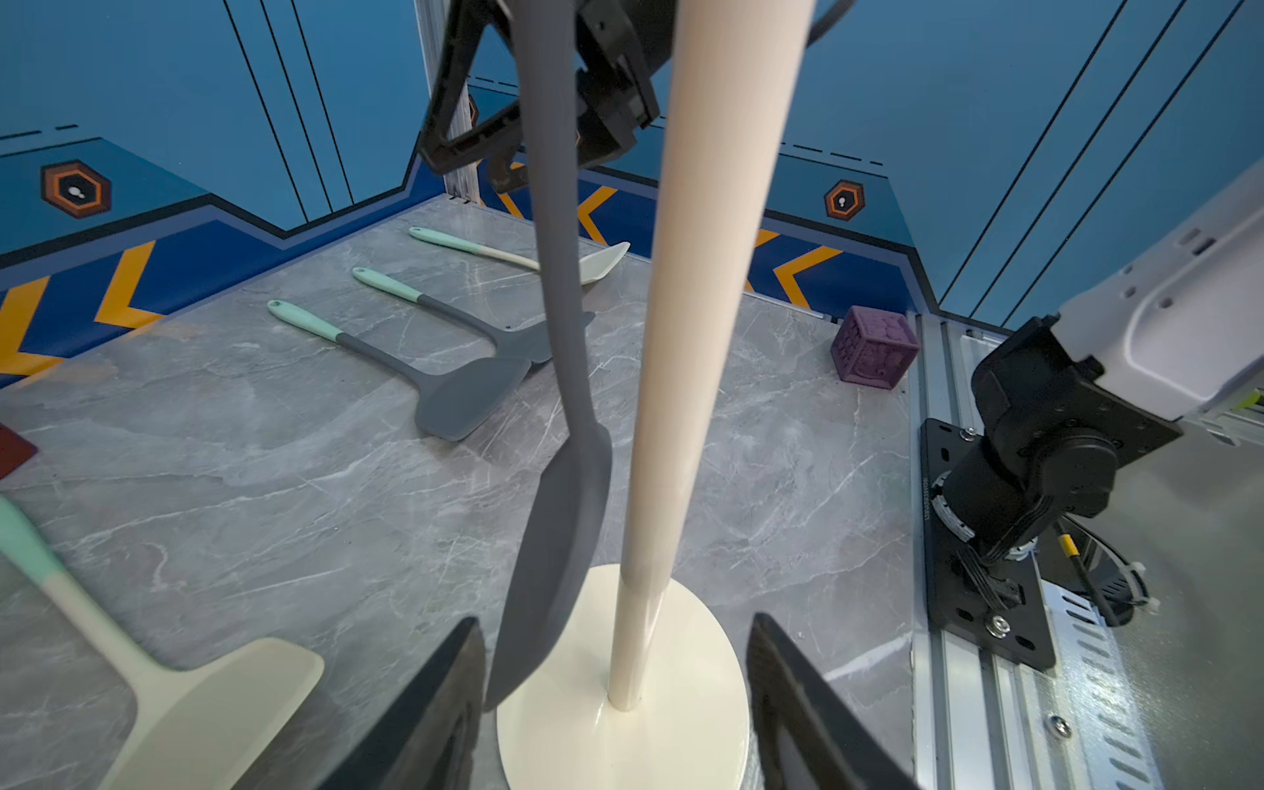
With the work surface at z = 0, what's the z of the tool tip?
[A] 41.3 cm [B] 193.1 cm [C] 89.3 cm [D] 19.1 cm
D
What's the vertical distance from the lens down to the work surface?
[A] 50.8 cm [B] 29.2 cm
B
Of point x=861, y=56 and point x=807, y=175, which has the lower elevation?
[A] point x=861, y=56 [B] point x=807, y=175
B
